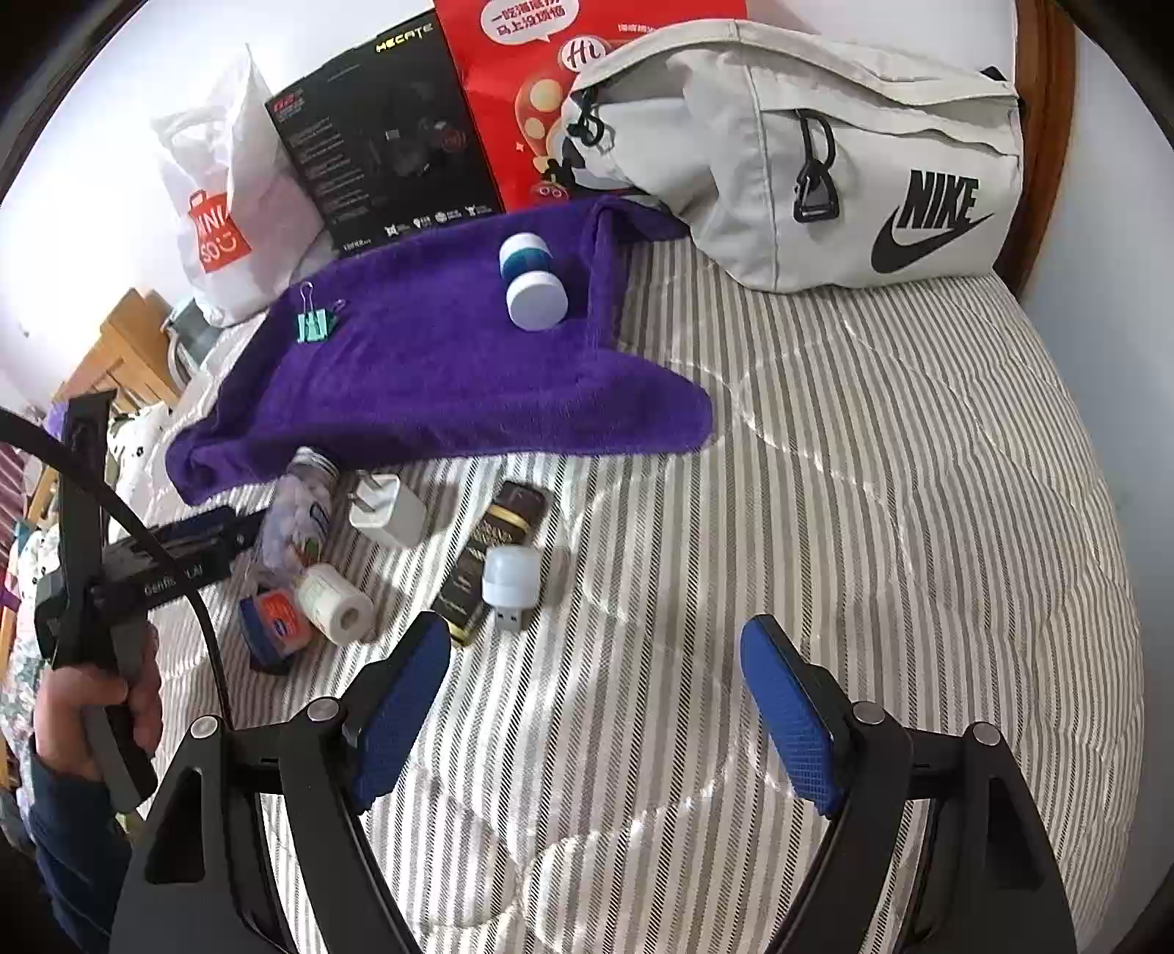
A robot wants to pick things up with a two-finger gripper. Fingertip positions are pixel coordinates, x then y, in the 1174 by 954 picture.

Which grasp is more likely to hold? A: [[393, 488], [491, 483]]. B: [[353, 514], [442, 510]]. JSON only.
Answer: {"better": "B", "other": "finger_hits_object"}

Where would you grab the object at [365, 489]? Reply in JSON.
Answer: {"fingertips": [[381, 567], [409, 472]]}

